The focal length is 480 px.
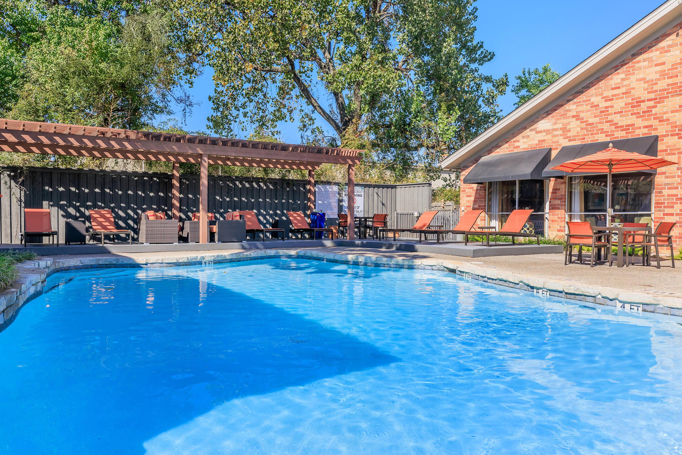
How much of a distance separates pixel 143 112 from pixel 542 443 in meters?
21.7

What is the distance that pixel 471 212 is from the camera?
12977mm

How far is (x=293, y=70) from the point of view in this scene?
73.2 feet

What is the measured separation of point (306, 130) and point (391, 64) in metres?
5.45

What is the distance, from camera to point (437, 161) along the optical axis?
22.1 metres

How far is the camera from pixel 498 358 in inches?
179

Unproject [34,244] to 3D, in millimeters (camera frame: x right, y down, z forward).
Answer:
(-7791, 423, 12234)

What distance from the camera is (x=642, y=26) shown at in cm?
1131

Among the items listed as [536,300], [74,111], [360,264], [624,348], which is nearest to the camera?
[624,348]

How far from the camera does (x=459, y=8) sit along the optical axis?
70.6 ft

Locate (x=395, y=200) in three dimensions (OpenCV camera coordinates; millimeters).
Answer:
(2251, -1105, 19781)

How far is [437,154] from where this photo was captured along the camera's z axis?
71.8ft

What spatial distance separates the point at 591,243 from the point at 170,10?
2049 cm

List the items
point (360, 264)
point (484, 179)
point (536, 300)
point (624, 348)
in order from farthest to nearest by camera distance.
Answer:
point (484, 179) > point (360, 264) > point (536, 300) > point (624, 348)

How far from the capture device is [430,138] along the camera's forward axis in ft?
70.6

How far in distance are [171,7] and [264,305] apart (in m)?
19.4

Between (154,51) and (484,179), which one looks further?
(154,51)

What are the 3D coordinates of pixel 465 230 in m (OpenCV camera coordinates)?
(3.25, 0.07, 12.58)

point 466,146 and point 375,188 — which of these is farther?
point 375,188

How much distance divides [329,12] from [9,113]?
15.0 metres

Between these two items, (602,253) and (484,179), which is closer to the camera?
(602,253)

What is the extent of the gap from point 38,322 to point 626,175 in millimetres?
12495

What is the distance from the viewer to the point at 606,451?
2.93 meters
